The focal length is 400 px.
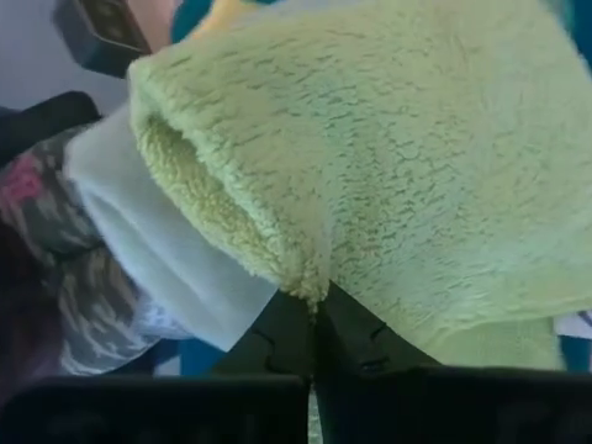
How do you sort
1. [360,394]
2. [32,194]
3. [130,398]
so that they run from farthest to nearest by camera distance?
1. [32,194]
2. [360,394]
3. [130,398]

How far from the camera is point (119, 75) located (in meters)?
0.28

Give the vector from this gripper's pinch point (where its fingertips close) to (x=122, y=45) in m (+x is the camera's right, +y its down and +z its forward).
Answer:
(-0.120, -0.140, 0.154)

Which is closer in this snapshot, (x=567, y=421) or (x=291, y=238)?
(x=567, y=421)

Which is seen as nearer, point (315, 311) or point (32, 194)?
point (315, 311)

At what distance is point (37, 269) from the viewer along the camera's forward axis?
0.60m

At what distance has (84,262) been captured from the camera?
62.6 centimetres

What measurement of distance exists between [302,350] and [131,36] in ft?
0.95

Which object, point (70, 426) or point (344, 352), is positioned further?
point (344, 352)

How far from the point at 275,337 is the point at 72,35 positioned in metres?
0.28

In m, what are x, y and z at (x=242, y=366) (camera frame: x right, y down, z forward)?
(-0.008, 0.022, 0.060)

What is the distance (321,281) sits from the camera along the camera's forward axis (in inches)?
3.87

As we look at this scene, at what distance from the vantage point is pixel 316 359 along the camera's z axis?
3.26 inches

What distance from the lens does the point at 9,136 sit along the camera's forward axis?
60.8 centimetres

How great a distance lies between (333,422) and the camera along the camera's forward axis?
0.238ft

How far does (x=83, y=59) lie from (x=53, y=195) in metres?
0.42

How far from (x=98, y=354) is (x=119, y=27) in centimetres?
51.3

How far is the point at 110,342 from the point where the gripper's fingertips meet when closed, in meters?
0.60

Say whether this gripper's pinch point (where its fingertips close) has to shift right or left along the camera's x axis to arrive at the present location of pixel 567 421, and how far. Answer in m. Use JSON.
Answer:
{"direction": "right", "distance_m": 0.024}

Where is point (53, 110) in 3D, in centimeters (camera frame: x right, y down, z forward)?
(-41.1, -19.0, 64.1)

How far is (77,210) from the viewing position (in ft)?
1.98

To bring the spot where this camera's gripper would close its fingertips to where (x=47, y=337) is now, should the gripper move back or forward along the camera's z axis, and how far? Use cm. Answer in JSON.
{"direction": "forward", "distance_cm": 45.8}

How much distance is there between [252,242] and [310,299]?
0.069 feet

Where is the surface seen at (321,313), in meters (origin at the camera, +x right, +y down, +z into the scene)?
(0.005, 0.019, 0.082)

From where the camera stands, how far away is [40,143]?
618 mm

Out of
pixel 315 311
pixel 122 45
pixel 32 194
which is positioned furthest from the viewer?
pixel 32 194
